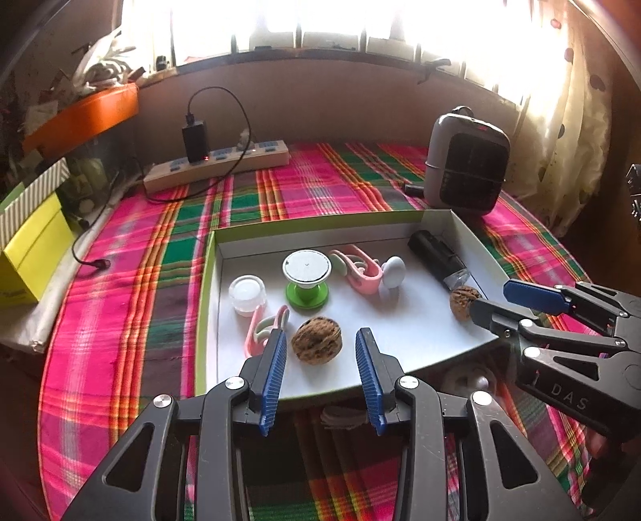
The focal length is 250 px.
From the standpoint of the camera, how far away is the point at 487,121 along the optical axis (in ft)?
1.598

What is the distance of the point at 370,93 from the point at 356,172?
0.815 ft

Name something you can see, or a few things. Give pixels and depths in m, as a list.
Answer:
- green-based spool [307,276]: 0.166 m
- pink clip [264,327]: 0.158 m
- white tray [400,320]: 0.180 m

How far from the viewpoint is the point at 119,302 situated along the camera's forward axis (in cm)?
17.8

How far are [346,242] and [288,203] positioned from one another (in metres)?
0.099

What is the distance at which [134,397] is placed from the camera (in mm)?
123

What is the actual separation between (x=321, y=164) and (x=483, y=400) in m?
0.401

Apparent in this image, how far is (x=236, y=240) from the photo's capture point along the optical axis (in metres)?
0.206

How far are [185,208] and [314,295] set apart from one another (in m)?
0.227

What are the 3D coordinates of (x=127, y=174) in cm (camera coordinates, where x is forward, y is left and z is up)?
(37.8, 41.3, 20.9)

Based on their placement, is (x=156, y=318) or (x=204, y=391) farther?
(x=156, y=318)

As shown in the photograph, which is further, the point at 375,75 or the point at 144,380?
the point at 375,75

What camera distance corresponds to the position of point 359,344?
0.107 m

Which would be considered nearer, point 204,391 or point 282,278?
point 204,391

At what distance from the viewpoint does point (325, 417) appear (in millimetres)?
124

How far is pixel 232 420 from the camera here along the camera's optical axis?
2.49 inches

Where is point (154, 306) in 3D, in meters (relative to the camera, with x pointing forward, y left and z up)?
(0.180, 0.145, -0.030)

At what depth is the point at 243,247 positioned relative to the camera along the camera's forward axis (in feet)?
0.699
